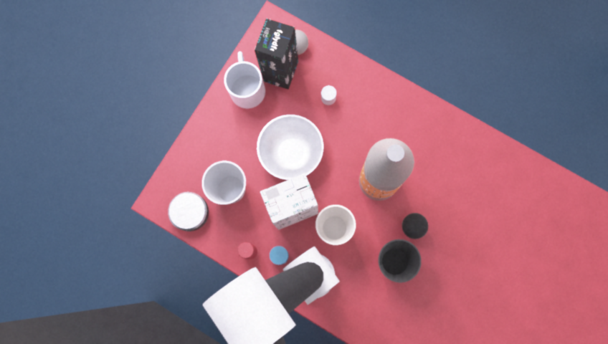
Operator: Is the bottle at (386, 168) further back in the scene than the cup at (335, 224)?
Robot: no
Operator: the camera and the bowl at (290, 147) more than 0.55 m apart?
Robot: yes
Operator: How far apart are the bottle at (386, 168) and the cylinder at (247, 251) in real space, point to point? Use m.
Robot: 0.36 m
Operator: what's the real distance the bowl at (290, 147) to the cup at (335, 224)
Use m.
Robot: 0.20 m
